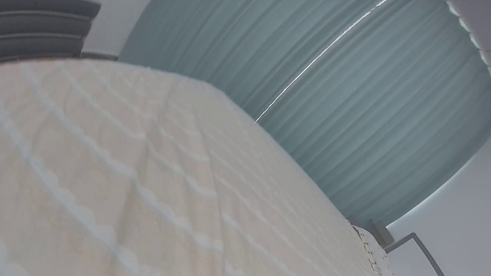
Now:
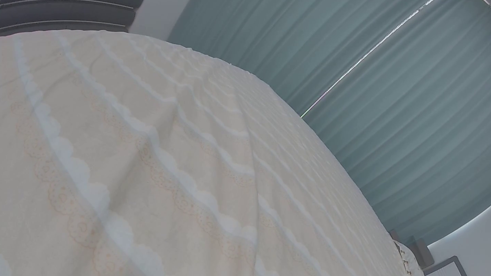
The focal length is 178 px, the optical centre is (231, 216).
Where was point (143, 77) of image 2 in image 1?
[112, 112]
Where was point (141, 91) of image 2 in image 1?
[114, 129]
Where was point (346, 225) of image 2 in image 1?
[301, 220]
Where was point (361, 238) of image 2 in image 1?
[317, 229]
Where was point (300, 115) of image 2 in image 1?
[256, 119]
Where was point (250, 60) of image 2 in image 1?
[206, 67]
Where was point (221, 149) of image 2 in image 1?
[188, 176]
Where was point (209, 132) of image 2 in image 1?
[176, 162]
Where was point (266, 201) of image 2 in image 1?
[228, 215]
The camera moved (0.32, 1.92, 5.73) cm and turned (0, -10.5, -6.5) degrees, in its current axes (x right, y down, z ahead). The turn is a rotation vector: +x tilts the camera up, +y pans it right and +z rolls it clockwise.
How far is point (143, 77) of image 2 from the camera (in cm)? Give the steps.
Same point in image 1: (112, 112)
Lens distortion: too large to triangulate
Depth: about 21.5 cm
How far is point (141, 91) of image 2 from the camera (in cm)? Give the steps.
Same point in image 1: (114, 129)
Lens distortion: too large to triangulate
Depth: about 19.4 cm
